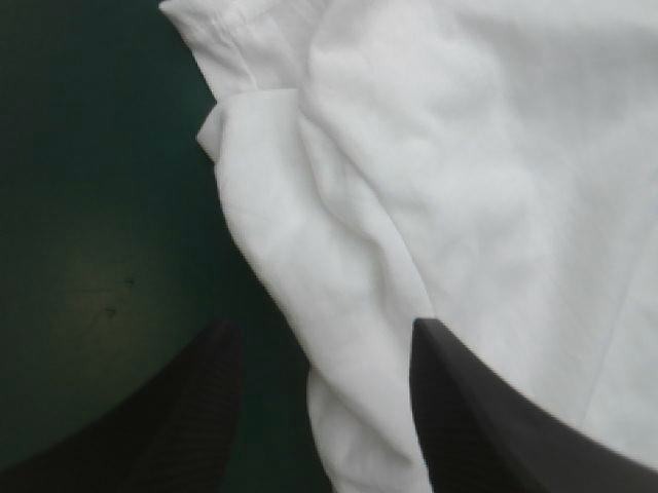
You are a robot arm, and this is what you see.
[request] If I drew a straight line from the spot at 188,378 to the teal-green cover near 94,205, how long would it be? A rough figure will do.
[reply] 148 mm
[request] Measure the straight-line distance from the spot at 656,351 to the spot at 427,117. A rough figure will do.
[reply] 138 mm
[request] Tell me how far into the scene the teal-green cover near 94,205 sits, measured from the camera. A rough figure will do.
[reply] 213 mm
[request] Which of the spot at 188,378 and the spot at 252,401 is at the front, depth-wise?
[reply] The spot at 188,378
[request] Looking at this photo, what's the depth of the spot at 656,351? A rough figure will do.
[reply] 214 mm
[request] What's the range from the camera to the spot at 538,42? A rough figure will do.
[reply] 204 mm
